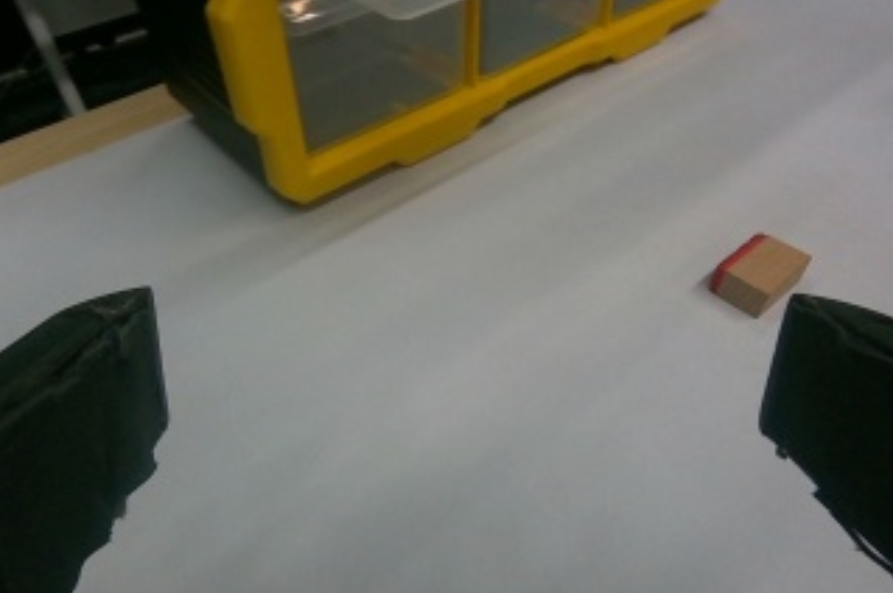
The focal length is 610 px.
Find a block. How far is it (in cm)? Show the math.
Location: (765, 275)
Endpoints: (728, 304), (787, 244)
Size in pixels = √((787 - 728)² + (304 - 244)²) = 84 px
True size ≈ 3.8 cm
Depth = focal length × true size / size in pixels = 610 × 3.8 / 84 = 27.6 cm
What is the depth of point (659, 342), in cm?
25.2
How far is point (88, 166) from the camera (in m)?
0.368
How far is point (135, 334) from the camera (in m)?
0.079
